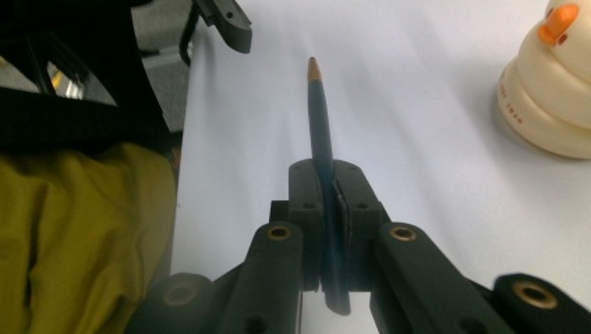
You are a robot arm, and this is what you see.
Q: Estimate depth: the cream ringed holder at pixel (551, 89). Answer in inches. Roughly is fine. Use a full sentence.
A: The z-distance from the camera to the cream ringed holder at pixel (551, 89) is 8 in.
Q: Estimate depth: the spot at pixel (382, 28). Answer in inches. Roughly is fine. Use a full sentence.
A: The z-distance from the camera to the spot at pixel (382, 28) is 12 in.
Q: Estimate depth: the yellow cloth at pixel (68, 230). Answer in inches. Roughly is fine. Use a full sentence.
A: The z-distance from the camera to the yellow cloth at pixel (68, 230) is 11 in.
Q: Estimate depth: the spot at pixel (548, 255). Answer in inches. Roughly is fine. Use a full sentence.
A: The z-distance from the camera to the spot at pixel (548, 255) is 8 in.
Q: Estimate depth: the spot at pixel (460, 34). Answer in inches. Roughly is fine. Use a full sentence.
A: The z-distance from the camera to the spot at pixel (460, 34) is 12 in.
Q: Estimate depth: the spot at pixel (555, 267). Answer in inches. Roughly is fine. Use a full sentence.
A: The z-distance from the camera to the spot at pixel (555, 267) is 8 in.
